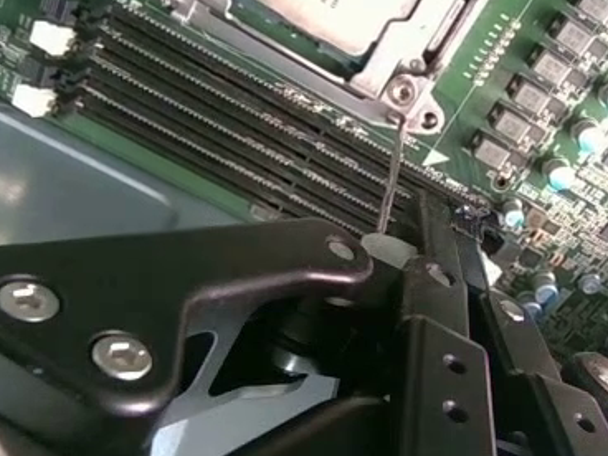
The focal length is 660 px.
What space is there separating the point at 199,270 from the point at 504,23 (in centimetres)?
13.8

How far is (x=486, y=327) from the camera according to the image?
0.382 feet

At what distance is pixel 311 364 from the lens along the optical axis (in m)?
0.111

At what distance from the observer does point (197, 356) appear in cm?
9.4

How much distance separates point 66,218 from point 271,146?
65 millimetres

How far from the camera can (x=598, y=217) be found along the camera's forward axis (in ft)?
0.695

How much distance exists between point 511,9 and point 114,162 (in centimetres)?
13.3

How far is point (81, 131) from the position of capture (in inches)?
8.77

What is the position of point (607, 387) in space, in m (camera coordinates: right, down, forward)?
(0.053, 0.028, 0.108)

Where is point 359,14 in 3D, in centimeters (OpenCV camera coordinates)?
(1.6, -6.0, 18.7)

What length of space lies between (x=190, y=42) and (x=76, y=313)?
14.3cm

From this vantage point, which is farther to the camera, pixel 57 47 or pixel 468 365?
pixel 57 47

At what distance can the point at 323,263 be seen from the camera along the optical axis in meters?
0.106

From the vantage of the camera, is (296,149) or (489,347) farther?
(296,149)

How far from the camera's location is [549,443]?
0.279ft

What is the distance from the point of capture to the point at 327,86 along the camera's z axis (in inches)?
8.01

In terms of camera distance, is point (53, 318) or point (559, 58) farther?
point (559, 58)

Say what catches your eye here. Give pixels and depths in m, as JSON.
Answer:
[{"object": "thin locking lever", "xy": [390, 180], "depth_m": 0.210}, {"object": "cpu cover", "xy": [432, 15], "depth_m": 0.185}]
